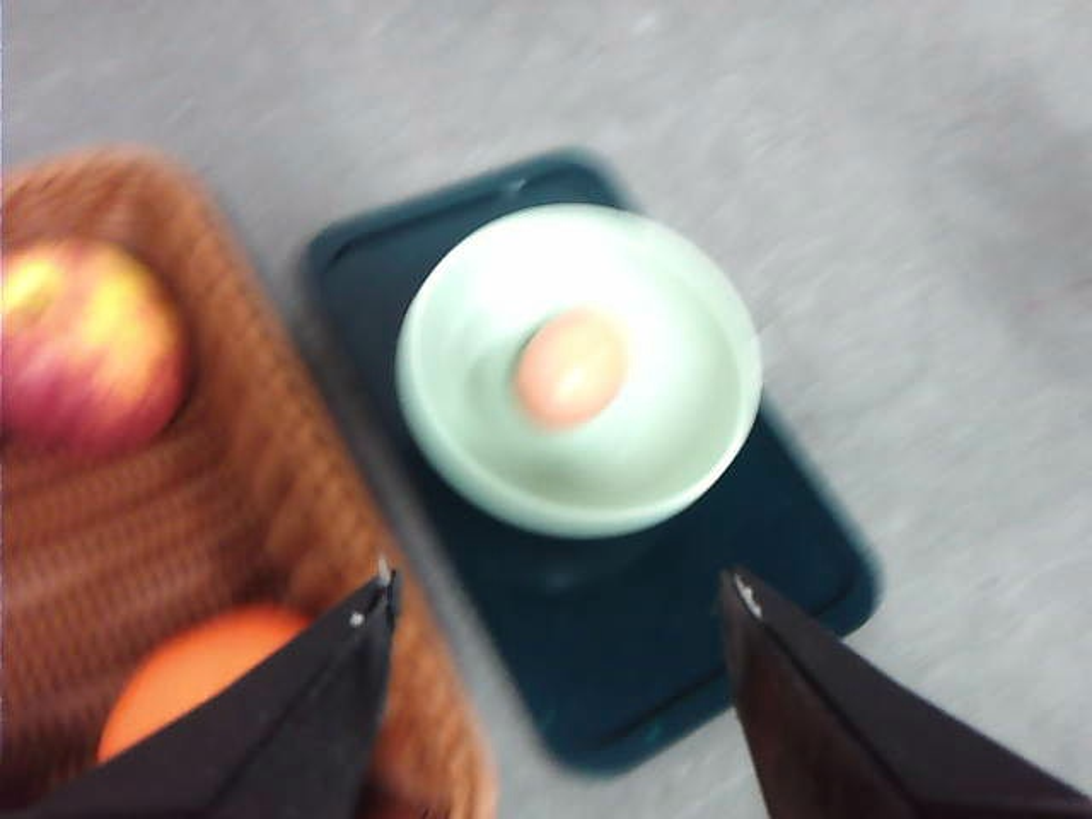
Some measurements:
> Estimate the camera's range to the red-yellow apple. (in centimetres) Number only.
25.6
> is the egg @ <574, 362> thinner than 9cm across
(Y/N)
Y
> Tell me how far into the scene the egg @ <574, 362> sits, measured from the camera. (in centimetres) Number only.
34.9
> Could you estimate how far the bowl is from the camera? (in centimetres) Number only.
32.6
